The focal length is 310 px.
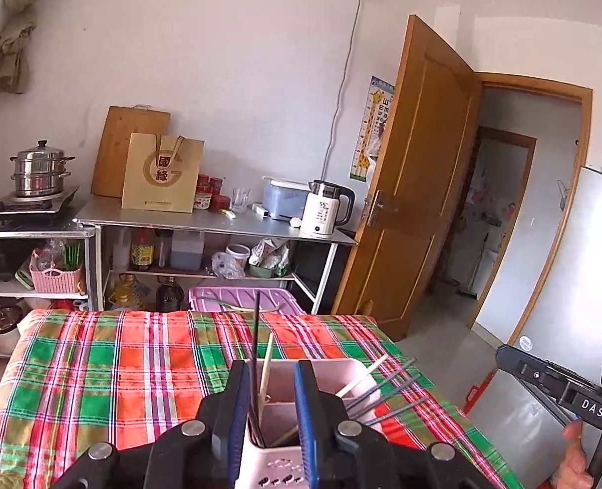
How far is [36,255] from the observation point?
871mm

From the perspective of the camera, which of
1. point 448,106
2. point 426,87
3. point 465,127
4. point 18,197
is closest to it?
point 18,197

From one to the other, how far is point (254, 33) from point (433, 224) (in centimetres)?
148.9

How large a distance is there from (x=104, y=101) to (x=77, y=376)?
134.7 cm

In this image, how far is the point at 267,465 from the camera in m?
0.239

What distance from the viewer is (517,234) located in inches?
92.97

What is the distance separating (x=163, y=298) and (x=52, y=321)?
1121mm

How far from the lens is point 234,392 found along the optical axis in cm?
9.0

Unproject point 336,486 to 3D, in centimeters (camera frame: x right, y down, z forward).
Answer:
(1.0, 5.8, 5.7)

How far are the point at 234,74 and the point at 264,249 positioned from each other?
938mm

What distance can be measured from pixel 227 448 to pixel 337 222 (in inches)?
53.26

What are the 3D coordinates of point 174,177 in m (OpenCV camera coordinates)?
(-0.515, -0.290, 1.179)

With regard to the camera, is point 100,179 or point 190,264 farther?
point 190,264

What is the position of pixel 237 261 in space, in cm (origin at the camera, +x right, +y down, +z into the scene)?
(-32.4, 8.3, 154.4)

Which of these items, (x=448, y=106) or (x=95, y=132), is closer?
(x=95, y=132)

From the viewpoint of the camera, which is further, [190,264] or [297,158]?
[297,158]

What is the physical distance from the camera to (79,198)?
1.204m

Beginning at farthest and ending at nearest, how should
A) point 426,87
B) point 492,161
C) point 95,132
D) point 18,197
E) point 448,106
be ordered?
point 492,161 → point 448,106 → point 426,87 → point 95,132 → point 18,197

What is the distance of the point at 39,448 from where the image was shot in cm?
19.7

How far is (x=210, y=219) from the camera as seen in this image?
124.4cm

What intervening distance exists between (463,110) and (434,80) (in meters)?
0.358

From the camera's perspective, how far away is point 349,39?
5.002 ft

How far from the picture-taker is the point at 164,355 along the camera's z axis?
444mm
